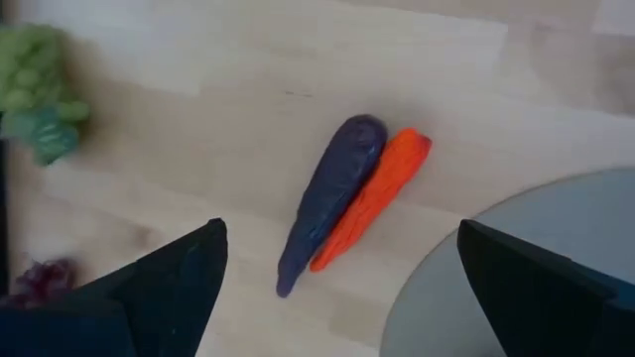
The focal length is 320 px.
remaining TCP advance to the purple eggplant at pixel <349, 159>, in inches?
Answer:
Approximately 5.0 in.
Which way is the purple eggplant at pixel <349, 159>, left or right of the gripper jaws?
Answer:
Right.
